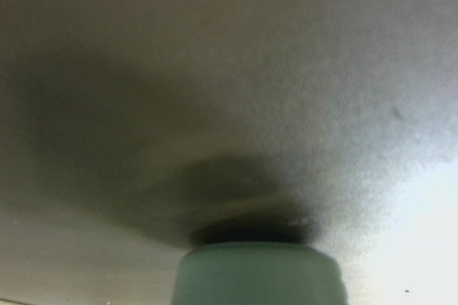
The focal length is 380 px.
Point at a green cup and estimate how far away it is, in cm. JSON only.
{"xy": [227, 272], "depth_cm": 10.0}
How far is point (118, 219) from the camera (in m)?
0.120
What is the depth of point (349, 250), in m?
0.145
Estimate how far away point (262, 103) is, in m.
0.066
